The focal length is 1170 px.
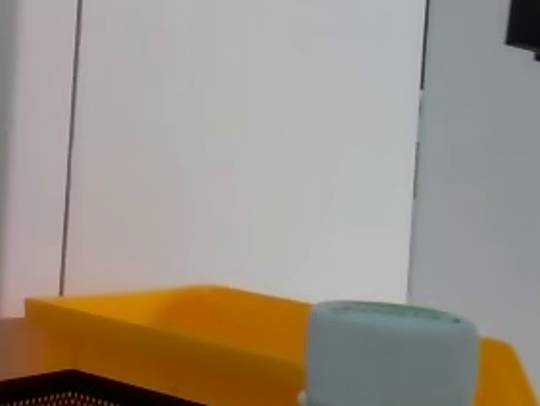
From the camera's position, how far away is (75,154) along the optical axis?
60.1cm

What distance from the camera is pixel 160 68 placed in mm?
652

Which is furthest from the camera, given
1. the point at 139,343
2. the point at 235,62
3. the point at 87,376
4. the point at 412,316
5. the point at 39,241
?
the point at 235,62

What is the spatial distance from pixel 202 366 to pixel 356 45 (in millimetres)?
389

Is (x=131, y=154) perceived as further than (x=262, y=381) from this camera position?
Yes

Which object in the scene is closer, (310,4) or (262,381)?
(262,381)

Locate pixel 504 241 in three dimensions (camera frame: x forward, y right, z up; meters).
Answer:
(0.894, 0.172, -0.027)

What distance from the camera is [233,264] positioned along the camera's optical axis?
0.730 m

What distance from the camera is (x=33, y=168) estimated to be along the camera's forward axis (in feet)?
1.890

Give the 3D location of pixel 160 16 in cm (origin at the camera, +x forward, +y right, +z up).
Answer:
(64.7, -6.1, 10.4)

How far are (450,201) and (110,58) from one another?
1.235 ft

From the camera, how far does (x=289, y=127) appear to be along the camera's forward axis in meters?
0.767

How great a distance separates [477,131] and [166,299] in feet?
1.172

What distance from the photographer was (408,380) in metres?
0.216

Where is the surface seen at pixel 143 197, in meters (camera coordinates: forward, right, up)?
(0.650, -0.070, 0.003)

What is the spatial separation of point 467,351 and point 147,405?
241 millimetres

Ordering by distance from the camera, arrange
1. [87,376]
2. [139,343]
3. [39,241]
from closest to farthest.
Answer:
[87,376]
[139,343]
[39,241]

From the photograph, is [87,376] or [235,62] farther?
[235,62]

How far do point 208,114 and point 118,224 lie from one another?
0.322 feet

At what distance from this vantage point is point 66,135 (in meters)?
0.594

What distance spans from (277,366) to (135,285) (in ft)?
0.649

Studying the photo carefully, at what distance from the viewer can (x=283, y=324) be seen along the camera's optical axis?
623mm

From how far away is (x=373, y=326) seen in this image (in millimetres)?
216
